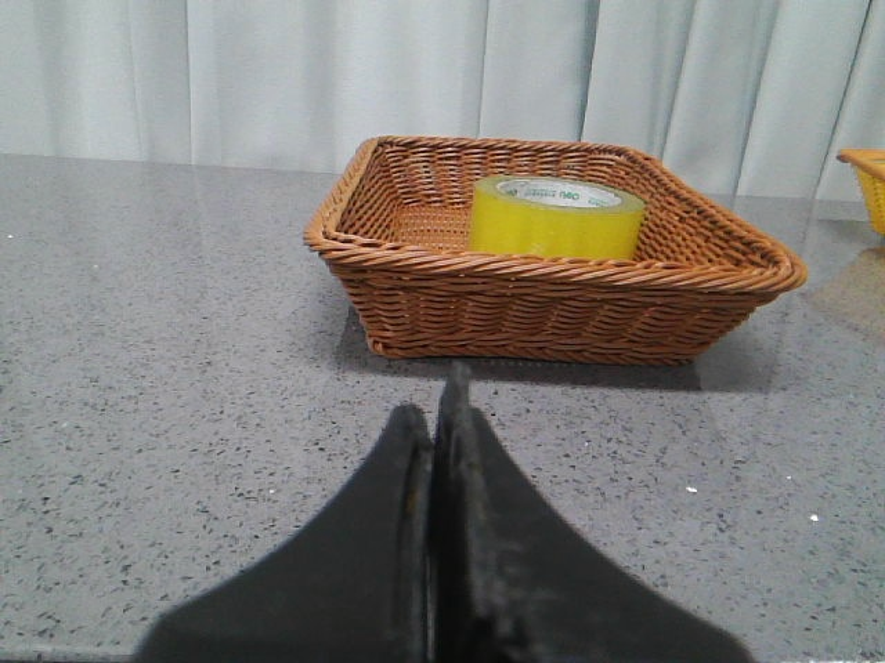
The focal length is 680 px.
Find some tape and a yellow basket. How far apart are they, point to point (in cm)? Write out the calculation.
Tape: pixel (548, 217), depth ~ 39.7 cm
Yellow basket: pixel (864, 166), depth ~ 59.9 cm
Offset across the image ~ 31.5 cm
Depth offset = 59.9 - 39.7 = 20.2 cm
Distance = sqrt(offset across the image**2 + depth offset**2) = sqrt(31.5**2 + 20.2**2) = 37.4 cm
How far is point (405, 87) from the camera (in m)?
0.737
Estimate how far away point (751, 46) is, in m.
0.743
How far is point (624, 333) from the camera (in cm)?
33.5
